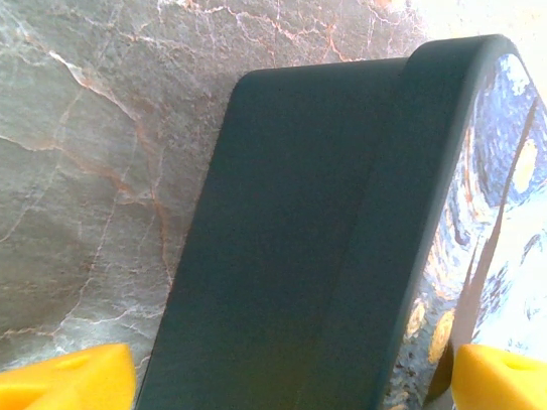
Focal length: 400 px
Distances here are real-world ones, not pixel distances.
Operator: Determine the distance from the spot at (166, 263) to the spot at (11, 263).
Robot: 4.0 cm
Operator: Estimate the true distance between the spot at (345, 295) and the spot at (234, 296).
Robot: 3.3 cm
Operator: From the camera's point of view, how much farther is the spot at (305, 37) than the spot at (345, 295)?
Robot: 6.2 cm
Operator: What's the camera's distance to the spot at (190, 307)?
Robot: 11.1 cm
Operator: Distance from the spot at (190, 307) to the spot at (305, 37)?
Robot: 9.8 cm
